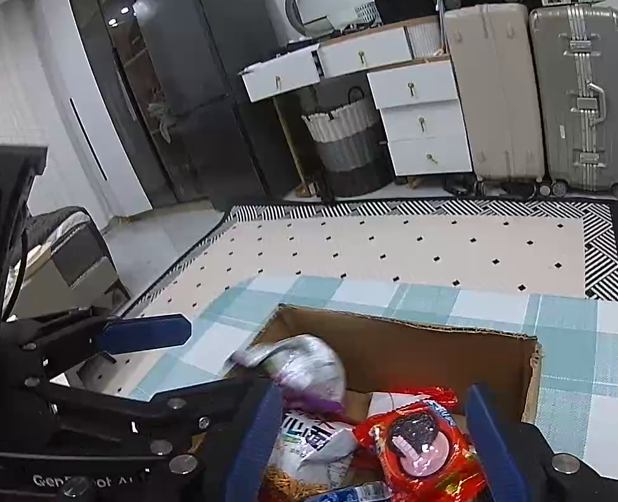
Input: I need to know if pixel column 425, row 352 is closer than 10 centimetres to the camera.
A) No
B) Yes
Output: A
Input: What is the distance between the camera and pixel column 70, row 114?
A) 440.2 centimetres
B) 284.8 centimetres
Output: B
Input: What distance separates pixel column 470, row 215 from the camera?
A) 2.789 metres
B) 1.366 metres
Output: B
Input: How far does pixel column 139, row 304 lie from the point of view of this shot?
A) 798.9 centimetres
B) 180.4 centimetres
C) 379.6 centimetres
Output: B
